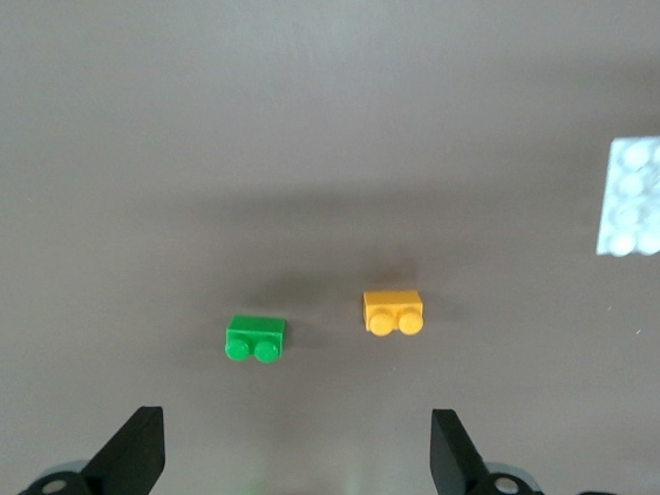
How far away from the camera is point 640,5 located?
17.25 inches

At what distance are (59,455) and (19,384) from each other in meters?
0.12

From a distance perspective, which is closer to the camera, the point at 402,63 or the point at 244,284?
the point at 402,63

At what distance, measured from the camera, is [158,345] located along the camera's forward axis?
1.793 ft

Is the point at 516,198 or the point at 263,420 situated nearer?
the point at 516,198

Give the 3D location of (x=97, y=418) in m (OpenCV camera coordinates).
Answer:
(-0.299, 0.220, 0.579)

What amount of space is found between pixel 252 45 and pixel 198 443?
492 mm

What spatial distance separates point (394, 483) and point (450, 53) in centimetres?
54.8

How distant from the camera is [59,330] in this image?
53.8 centimetres

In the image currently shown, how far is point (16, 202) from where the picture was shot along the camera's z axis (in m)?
0.49

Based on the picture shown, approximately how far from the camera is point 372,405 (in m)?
0.58

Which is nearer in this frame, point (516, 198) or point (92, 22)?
point (92, 22)

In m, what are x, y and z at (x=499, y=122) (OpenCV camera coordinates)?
(0.177, -0.130, 0.471)

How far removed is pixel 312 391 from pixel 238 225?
9.08 inches

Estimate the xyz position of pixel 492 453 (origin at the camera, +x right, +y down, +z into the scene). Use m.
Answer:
(0.219, 0.277, 0.608)

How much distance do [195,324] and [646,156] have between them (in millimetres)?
531

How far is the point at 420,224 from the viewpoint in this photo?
0.50m

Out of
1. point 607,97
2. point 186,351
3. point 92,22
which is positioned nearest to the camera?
point 92,22

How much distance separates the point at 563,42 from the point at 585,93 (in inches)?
2.23

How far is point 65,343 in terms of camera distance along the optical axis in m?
0.54

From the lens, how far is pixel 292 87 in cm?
45.6

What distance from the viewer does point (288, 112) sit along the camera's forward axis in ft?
1.52

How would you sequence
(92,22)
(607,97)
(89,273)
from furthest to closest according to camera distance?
(89,273) > (607,97) > (92,22)
